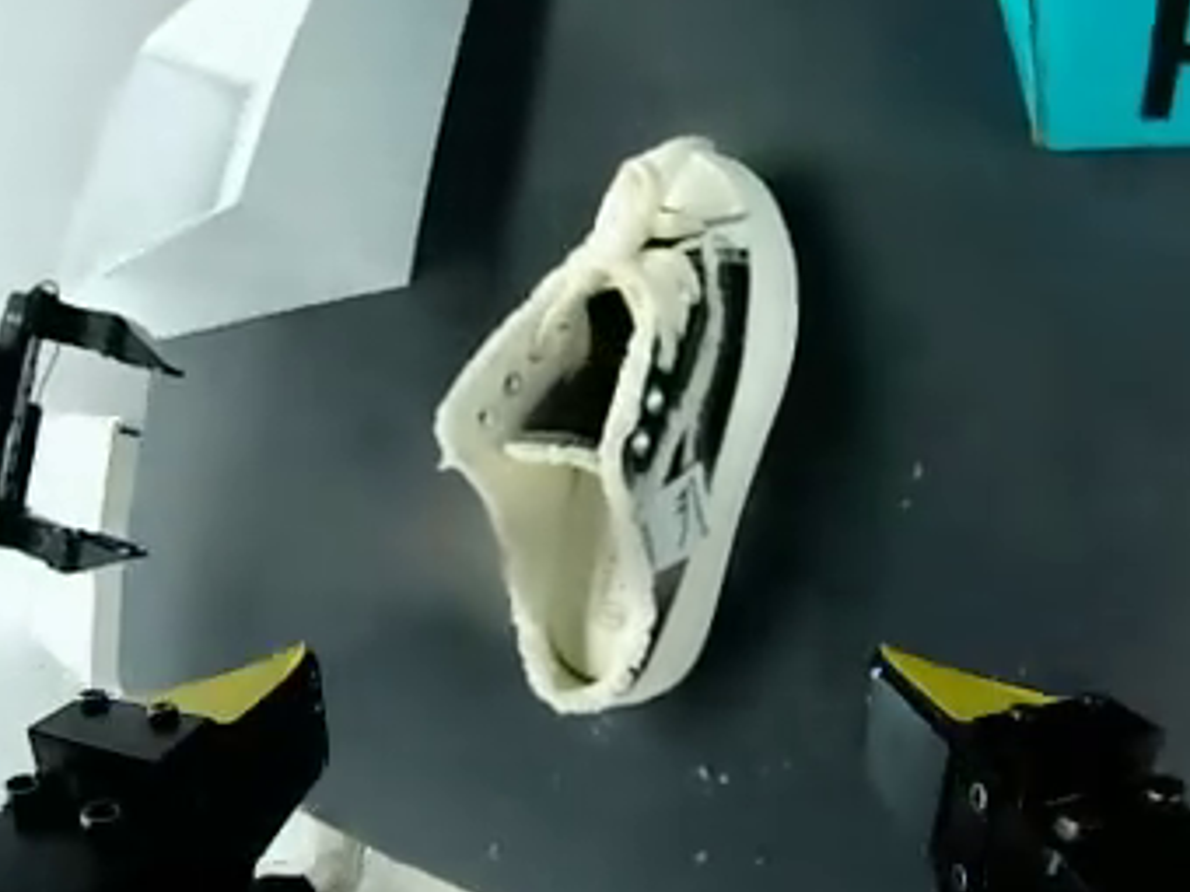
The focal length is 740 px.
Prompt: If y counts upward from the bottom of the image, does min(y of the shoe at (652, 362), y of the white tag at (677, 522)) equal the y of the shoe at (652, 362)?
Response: No

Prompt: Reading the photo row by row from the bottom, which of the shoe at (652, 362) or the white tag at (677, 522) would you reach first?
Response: The white tag

